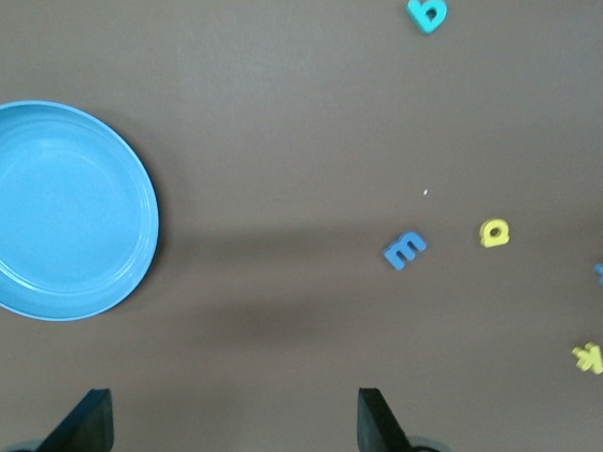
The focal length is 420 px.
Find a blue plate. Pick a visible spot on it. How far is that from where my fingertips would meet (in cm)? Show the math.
Where the fingertips would meet: pixel (236, 397), depth ≈ 16.4 cm
Blue plate: pixel (43, 208), depth ≈ 38.3 cm
Forward = object depth - fingertip depth = 38.3 - 16.4 = 21.9 cm
Right of the fingertips ≈ -19.2 cm
Down from the fingertips ≈ -9.1 cm
Straight-line distance = √(forward² + right² + down²) = √(21.9² + (-19.2)² + (-9.1)²) = 30.5 cm
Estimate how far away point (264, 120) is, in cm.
37.5
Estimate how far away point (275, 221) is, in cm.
39.6
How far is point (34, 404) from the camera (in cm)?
43.3
